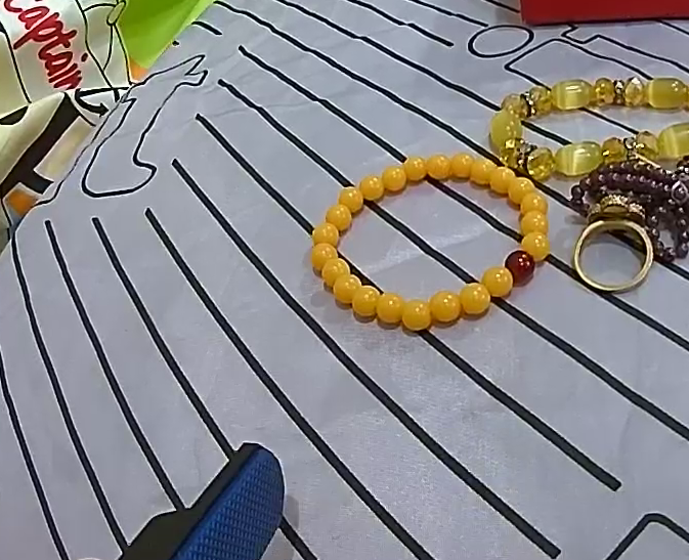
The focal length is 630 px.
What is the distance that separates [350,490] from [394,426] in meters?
0.018

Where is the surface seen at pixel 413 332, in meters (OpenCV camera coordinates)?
(0.017, 0.013, 0.154)

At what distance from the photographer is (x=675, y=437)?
0.114 metres

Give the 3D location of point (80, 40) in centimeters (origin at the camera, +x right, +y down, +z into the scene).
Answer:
(-16.3, -13.2, 32.7)

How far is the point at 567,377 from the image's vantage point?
0.433ft

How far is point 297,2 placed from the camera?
0.299 meters

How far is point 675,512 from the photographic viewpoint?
0.105 m

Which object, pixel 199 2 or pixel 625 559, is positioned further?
pixel 199 2

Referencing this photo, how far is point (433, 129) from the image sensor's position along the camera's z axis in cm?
20.1

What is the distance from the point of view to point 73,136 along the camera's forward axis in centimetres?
34.2

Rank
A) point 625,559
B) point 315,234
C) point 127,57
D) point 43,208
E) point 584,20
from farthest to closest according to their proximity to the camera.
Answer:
point 127,57 → point 43,208 → point 584,20 → point 315,234 → point 625,559

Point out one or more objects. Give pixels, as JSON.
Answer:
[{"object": "pale yellow crystal bracelet", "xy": [625, 126]}, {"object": "gold ring", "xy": [613, 248]}, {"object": "yellow bead bracelet", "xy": [430, 240]}, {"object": "purple bead strand", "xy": [688, 198]}]

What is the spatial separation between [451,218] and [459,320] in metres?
0.035

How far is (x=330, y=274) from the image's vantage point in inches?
6.63

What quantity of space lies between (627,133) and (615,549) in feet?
0.418

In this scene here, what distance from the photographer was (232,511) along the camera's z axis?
105 mm

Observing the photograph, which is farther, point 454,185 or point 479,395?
point 454,185

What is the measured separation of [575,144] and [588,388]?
0.076 metres
